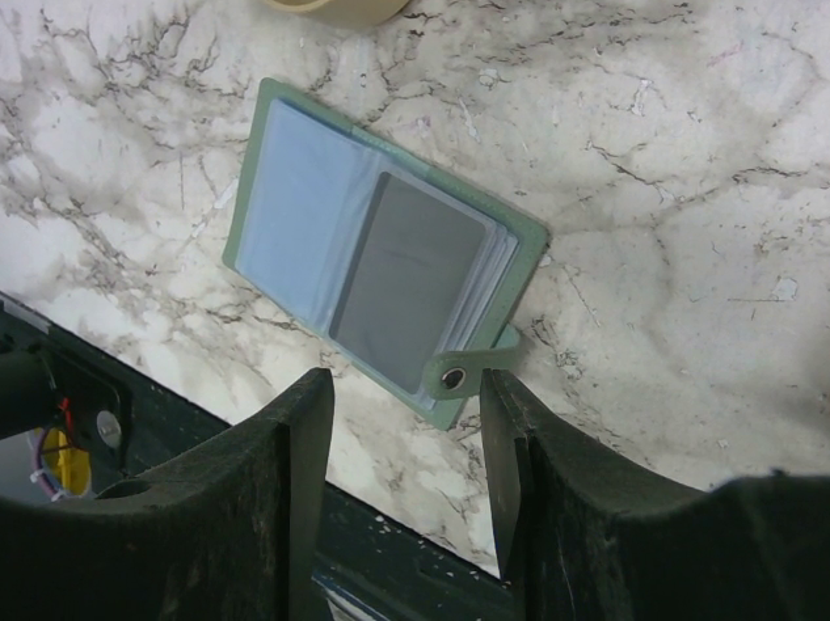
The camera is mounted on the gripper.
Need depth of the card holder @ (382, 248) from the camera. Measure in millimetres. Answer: 246 millimetres
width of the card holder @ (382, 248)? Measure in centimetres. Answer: 9.6 centimetres
